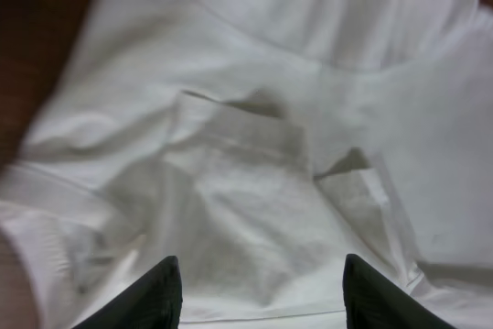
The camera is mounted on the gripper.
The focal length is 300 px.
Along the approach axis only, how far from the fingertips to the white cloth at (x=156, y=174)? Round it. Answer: It's 8 cm.
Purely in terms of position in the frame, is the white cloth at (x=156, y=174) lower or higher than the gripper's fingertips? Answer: The white cloth at (x=156, y=174) is higher in the frame.
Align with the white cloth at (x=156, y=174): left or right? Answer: Left.
